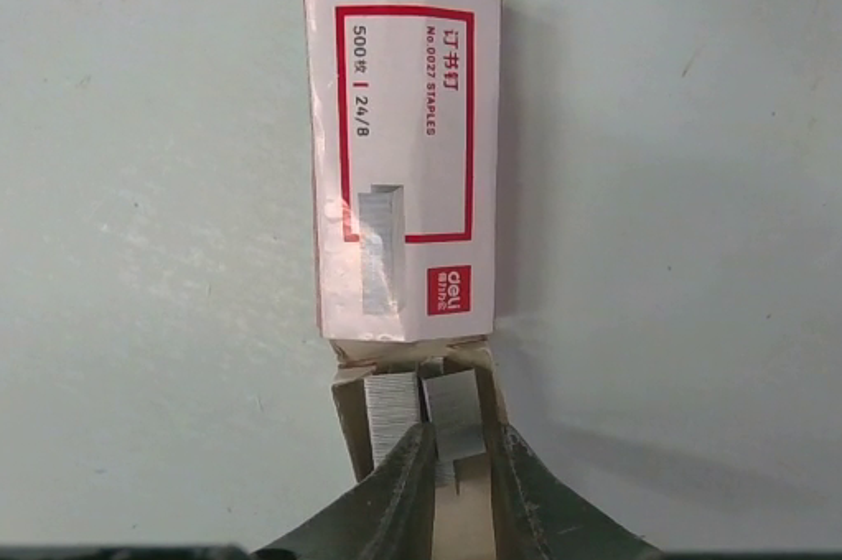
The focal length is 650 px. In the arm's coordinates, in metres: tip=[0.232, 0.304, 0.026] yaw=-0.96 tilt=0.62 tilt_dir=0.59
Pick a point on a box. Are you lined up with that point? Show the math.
Box: pixel (401, 43)
Spot straight below the gripper: (460, 433)
Offset right in the image ~ -0.010 m
Offset up in the image ~ 0.082 m
Image right, in the arm's axes = (cos(yaw), sin(yaw)) = (cos(-0.96), sin(-0.96)) = (0.574, -0.819)
Image up, in the arm's axes = (-sin(yaw), cos(yaw)) = (0.819, 0.574)
Move = offset right * image right + offset up * image up = -0.010 * (0.574, -0.819) + 0.082 * (0.819, 0.574) = (0.061, 0.055) m
Goal = tip + move = (0.232, 0.304) + (0.061, 0.055) = (0.293, 0.359) m
Length of the move = sqrt(0.061**2 + 0.055**2) = 0.082 m
Lined up (within 0.02 m)? 0.082 >= 0.02, so no
